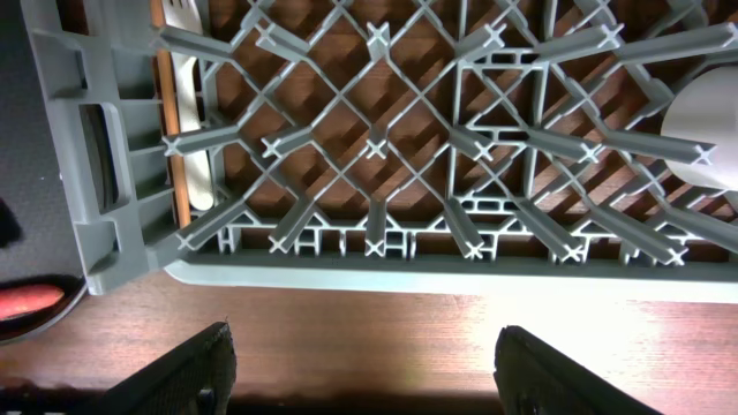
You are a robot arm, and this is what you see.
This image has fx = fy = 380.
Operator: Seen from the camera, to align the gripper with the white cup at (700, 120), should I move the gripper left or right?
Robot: right
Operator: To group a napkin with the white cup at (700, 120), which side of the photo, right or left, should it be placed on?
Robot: right
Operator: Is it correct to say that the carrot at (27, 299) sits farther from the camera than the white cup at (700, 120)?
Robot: yes
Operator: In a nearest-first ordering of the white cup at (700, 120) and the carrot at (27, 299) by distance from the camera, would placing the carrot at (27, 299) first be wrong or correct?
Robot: wrong
